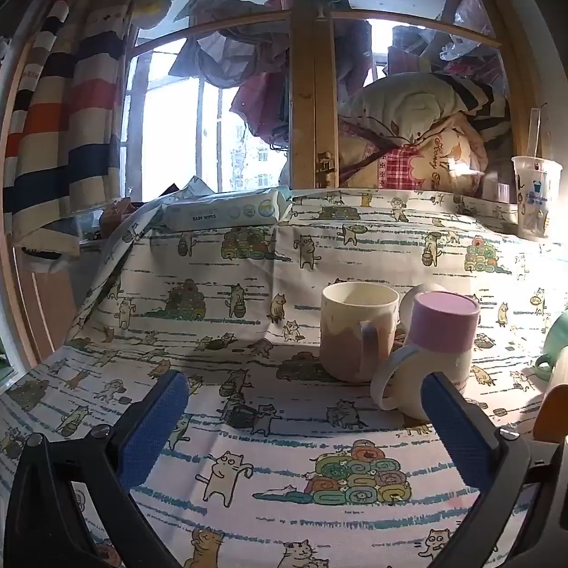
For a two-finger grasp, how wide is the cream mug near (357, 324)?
0.075 metres.
